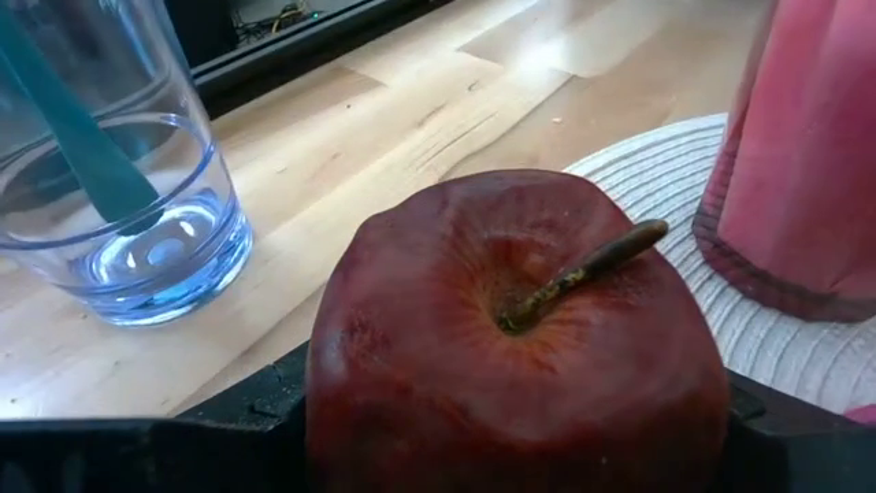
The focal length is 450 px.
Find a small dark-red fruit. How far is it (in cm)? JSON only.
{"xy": [513, 358], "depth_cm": 6.0}
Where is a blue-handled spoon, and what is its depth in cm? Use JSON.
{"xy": [69, 110], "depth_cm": 9.8}
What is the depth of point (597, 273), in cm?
6.6
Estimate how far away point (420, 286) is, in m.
0.064
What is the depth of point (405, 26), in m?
0.298
